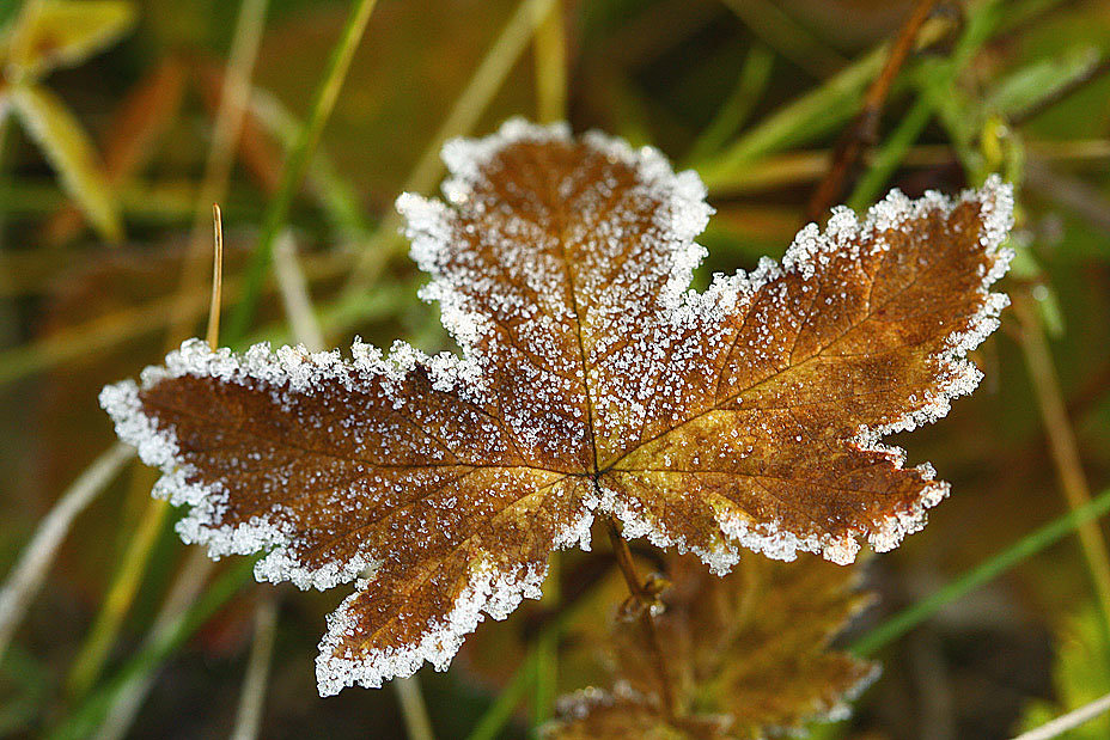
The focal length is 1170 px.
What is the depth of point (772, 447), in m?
0.060
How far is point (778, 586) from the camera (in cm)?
8.0
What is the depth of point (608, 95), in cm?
13.6
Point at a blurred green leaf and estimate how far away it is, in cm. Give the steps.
Pixel: (68, 156)
Endpoints: (24, 85), (121, 238)
Size in pixels = √((121 - 24)² + (238 - 85)²) = 181 px
Actual size ≈ 1.7 cm
Depth = focal length · actual size / size in pixels = 1170 · 1.7 / 181 = 11.0 cm
